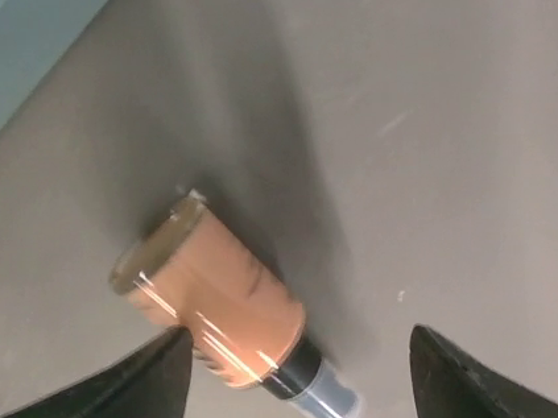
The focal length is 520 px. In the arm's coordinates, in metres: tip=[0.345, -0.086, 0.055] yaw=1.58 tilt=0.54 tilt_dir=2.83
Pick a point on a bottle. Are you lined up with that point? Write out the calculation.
Bottle: at (190, 274)
Spot straight below the gripper: (291, 312)
Offset right in the image: about -0.030 m
Offset up in the image: about 0.017 m
Image right, in the arm's axes = (cos(yaw), sin(yaw)) = (cos(1.58), sin(1.58)) = (-0.009, 1.000)
Image up, in the arm's axes = (-sin(yaw), cos(yaw)) = (-1.000, -0.009)
Move = offset right * image right + offset up * image up = -0.030 * (-0.009, 1.000) + 0.017 * (-1.000, -0.009) = (-0.017, -0.030) m
Goal = tip + move = (0.345, -0.086) + (-0.017, -0.030) = (0.328, -0.116) m
Distance to move = sqrt((-0.017)^2 + (-0.030)^2) = 0.034 m
Lined up (within 0.02 m)? 0.034 >= 0.02, so no
